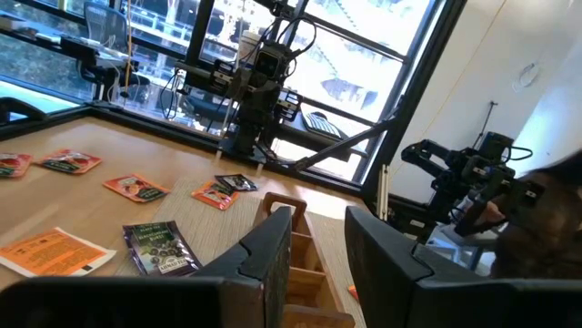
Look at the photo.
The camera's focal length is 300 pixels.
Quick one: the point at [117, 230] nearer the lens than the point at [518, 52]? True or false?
True.

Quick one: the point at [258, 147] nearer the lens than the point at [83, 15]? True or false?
True.

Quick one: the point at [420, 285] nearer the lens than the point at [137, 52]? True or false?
True.

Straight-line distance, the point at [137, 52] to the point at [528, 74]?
3.77 metres.

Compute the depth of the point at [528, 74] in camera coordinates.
2.73 metres.

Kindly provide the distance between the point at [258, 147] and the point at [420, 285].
0.70 metres.

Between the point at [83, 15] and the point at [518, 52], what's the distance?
4.11 metres.

